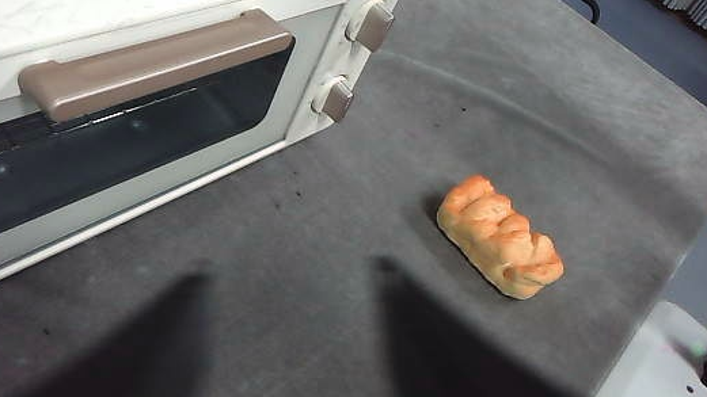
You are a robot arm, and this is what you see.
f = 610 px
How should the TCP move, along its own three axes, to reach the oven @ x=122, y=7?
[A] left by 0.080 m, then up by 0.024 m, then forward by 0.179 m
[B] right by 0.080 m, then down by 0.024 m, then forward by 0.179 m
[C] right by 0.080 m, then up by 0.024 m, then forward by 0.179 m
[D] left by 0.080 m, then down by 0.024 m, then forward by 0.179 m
[A]
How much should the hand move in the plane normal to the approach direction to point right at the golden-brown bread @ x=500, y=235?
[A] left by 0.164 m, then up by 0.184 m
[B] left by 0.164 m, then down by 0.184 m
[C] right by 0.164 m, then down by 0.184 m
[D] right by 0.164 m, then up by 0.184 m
[C]
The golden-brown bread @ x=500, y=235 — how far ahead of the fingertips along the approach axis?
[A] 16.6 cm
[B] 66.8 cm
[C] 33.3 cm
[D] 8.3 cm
[C]
